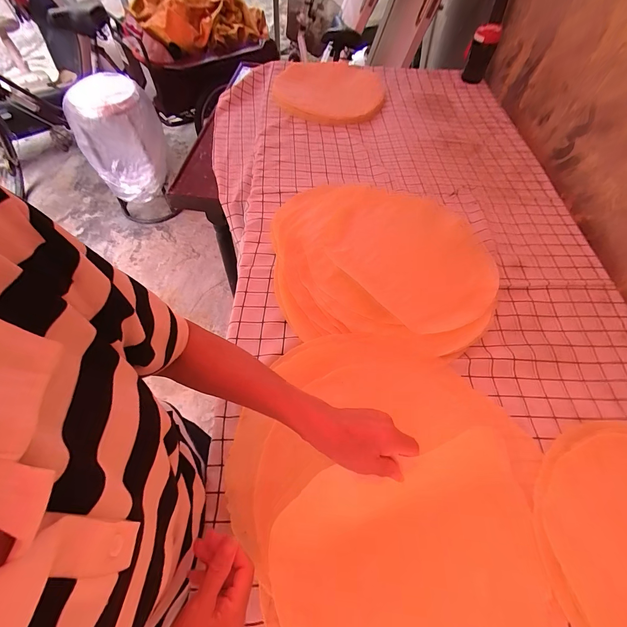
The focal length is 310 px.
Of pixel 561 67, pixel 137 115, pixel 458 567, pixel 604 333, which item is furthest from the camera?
pixel 137 115

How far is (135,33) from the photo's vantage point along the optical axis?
1.48 m

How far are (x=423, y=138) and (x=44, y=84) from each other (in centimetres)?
230.7

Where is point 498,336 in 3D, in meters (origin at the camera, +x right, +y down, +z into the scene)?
(0.351, 0.044, 0.585)

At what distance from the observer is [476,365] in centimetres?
55.0

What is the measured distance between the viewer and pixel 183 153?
6.812 feet

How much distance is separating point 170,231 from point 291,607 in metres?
1.79

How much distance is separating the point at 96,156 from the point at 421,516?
6.077 feet

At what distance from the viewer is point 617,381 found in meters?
0.55

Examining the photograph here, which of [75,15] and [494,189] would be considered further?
[75,15]

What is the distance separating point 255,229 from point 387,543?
60.8 centimetres

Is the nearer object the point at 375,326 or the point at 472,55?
the point at 375,326

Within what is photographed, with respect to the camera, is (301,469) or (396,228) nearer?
(301,469)

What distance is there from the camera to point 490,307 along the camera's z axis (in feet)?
1.97

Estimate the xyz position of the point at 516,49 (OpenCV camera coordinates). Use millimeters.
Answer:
(719, -932, 1092)

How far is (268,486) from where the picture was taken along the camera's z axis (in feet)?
1.39

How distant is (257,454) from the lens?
0.45 meters

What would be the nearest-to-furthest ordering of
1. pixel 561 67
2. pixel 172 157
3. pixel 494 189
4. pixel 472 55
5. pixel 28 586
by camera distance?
pixel 28 586, pixel 494 189, pixel 561 67, pixel 472 55, pixel 172 157

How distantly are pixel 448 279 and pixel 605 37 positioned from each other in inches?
32.04

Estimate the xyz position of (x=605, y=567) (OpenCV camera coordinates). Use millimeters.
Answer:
(381, 331, 403)

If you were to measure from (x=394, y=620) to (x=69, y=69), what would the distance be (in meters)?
2.75

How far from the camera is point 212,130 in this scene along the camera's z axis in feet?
3.14

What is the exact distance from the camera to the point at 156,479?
9.90 inches
